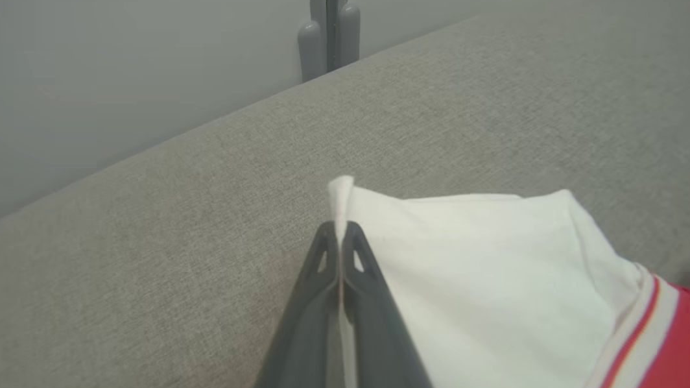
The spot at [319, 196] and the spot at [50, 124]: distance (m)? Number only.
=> 0.382
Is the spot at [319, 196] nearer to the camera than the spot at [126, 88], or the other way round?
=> spot at [319, 196]
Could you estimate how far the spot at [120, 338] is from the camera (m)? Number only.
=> 0.127
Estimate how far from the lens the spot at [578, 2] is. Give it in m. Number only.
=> 0.295
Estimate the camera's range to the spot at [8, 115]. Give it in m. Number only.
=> 0.321
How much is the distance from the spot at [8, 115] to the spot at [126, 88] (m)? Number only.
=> 0.117
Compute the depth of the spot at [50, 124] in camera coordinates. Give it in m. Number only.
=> 0.353
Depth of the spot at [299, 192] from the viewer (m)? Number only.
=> 0.165
